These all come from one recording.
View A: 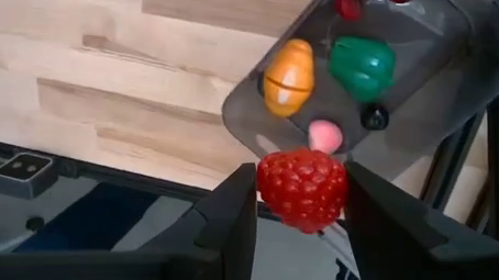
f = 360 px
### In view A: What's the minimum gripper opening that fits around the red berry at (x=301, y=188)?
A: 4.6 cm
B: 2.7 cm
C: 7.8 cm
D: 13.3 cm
B

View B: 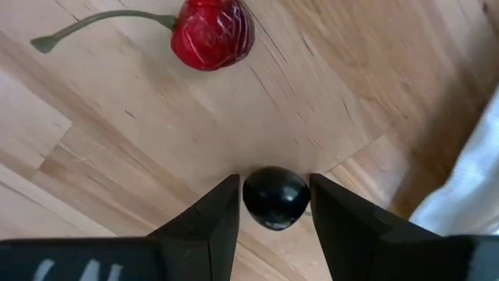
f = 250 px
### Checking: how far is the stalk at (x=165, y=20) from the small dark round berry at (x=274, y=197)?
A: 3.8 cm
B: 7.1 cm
B

